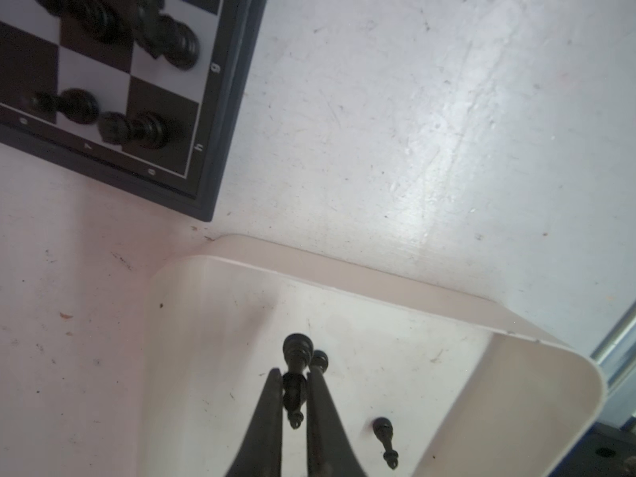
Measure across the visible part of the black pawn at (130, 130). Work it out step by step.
True size ≈ 2.5 cm
Endpoints: (98, 130), (168, 130)
Apparent size = 168 − 98 = 70 px
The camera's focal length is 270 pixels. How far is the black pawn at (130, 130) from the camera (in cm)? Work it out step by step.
Depth = focal length × true size / apparent size = 270 × 2.5 / 70 = 9.6 cm
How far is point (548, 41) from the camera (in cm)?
10.4
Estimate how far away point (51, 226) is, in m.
0.146
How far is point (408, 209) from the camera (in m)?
0.128
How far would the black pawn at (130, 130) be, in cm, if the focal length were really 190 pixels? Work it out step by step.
Depth = focal length × true size / apparent size = 190 × 2.5 / 70 = 6.8 cm
